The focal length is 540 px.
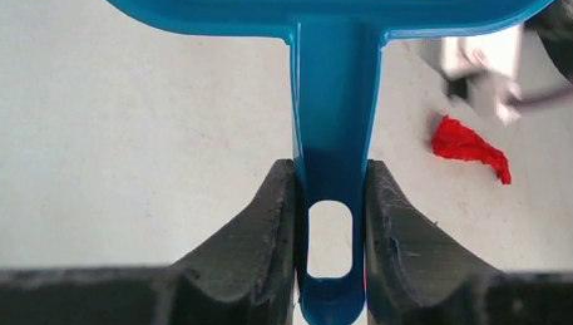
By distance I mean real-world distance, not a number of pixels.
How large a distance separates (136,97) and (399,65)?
0.262m

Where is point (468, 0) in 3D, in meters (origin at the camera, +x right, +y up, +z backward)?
(0.044, 0.039, -0.122)

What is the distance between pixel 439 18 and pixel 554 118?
61.6cm

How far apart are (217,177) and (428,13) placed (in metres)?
0.297

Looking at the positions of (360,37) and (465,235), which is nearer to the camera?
(360,37)

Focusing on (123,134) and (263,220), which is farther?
(123,134)

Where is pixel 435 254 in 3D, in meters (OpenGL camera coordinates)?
(0.023, -0.014, -0.084)

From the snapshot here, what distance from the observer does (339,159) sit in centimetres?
12.6

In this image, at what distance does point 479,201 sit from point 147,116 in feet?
1.125

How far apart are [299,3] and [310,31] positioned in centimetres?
1.3

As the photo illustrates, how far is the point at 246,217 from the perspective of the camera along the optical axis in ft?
0.344

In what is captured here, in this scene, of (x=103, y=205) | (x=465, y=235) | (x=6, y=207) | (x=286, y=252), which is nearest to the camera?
(x=286, y=252)

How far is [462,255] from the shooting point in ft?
0.276

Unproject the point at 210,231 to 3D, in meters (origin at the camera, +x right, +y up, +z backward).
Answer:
(-0.052, -0.047, -0.392)

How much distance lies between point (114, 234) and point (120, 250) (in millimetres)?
11

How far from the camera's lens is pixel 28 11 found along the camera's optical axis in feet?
1.172

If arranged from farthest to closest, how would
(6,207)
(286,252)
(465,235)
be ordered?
(465,235)
(6,207)
(286,252)

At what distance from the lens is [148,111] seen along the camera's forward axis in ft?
1.266

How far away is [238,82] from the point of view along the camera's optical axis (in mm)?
427

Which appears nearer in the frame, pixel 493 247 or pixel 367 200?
pixel 367 200

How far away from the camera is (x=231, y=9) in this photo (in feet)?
0.403

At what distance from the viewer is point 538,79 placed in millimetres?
650

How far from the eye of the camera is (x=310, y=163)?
12.6 centimetres
